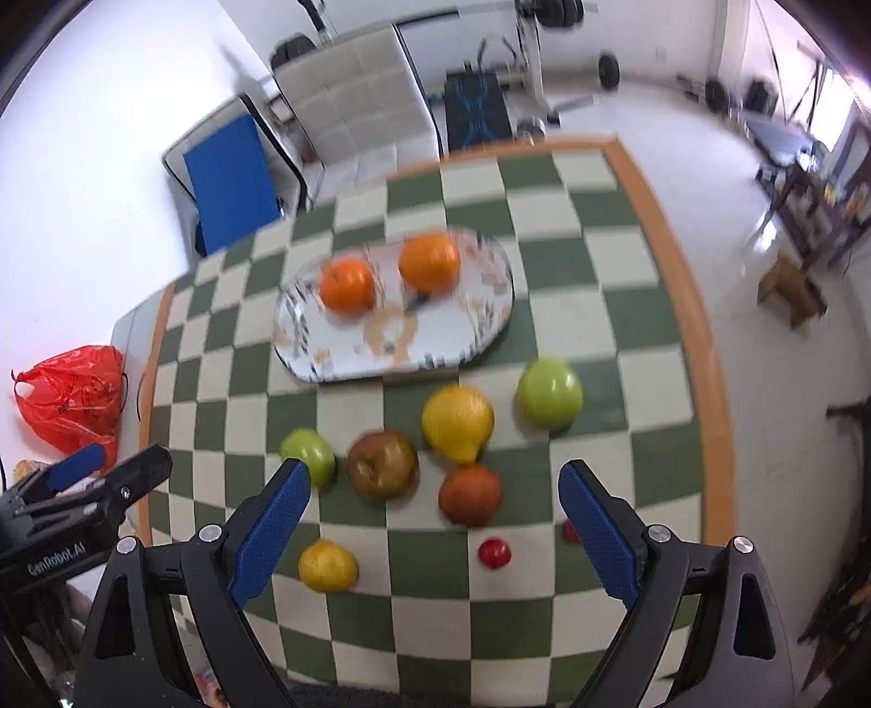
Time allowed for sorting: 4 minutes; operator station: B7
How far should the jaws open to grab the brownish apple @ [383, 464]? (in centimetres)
Approx. 6.3 centimeters
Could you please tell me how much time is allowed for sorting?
4 minutes
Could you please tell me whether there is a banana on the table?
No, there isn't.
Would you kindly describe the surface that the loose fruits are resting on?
They are resting on a green and off-white checkered surface.
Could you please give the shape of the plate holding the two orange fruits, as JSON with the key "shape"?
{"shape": "oval"}
